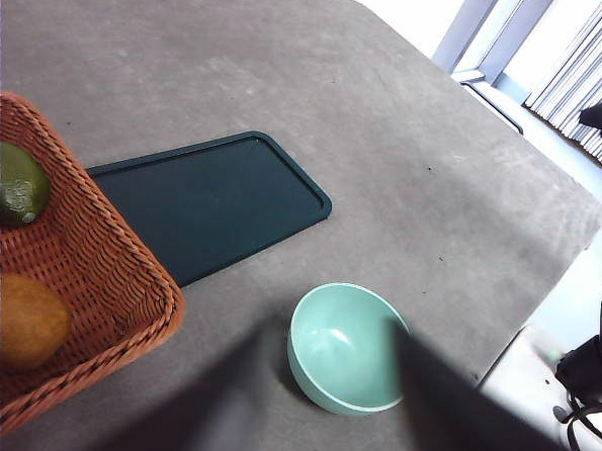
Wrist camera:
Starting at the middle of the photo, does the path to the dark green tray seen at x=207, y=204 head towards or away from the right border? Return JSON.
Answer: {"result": "away from"}
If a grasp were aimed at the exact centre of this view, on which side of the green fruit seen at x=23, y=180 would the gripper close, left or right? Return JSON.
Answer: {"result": "right"}
